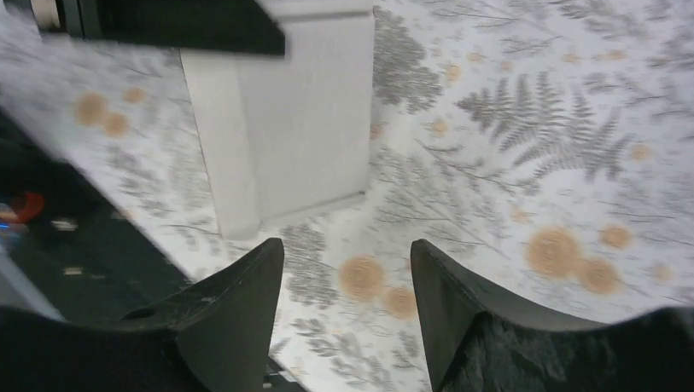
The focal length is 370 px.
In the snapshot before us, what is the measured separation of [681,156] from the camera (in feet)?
1.062

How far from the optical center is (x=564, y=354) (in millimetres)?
46

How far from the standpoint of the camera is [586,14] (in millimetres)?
361

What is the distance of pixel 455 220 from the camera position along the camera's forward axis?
34.3 centimetres

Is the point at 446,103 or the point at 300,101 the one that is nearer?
the point at 300,101

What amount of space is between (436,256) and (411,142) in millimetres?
259

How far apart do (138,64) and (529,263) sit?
47.0cm

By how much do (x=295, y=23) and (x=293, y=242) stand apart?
0.719 feet

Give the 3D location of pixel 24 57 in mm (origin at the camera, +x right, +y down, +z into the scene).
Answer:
(-400, -172, 457)

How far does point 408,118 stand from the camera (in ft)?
1.207

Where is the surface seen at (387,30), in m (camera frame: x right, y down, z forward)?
(0.043, -0.174, 0.389)

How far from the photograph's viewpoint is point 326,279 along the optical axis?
0.351 m

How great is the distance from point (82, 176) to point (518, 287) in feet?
1.540

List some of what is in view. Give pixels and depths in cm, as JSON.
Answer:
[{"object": "box", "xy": [299, 122], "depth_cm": 21.5}]

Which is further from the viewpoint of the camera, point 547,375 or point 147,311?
point 147,311

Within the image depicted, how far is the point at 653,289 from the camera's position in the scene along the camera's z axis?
0.308m

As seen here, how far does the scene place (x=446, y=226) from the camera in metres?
0.343

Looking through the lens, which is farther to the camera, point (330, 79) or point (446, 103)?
point (446, 103)
